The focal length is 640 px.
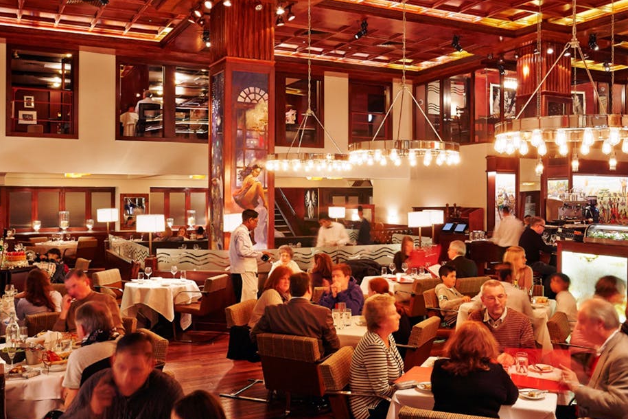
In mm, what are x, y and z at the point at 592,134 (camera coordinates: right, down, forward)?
(2427, -654, 5499)

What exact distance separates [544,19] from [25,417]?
10.9m

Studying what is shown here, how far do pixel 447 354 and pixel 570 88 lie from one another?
34.4 ft

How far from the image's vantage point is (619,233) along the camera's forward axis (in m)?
9.14

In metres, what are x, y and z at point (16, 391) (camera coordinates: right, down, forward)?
(-1.82, 1.12, 4.07)

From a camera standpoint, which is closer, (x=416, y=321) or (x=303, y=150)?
(x=416, y=321)

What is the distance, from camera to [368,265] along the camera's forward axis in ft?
35.2

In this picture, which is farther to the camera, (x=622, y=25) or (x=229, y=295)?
(x=622, y=25)

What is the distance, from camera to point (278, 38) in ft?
44.3

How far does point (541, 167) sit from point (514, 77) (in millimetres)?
7820

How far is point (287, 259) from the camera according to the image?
812 cm

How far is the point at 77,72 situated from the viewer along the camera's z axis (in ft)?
45.9

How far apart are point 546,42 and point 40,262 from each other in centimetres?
990

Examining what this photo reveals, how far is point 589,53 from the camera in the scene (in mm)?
13479

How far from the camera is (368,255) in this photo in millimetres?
11152

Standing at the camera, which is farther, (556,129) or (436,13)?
(436,13)

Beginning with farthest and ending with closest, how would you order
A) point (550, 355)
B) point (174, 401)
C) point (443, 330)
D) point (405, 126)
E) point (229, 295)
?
1. point (405, 126)
2. point (229, 295)
3. point (443, 330)
4. point (550, 355)
5. point (174, 401)

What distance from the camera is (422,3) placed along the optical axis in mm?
11084

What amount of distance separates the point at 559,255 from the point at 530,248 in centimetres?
196

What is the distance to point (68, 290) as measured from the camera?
5.63 m

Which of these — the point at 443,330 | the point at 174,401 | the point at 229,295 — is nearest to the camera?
the point at 174,401

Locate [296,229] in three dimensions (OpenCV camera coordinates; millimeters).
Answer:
(-472, 522, 17338)

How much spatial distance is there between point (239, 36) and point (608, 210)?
407 inches
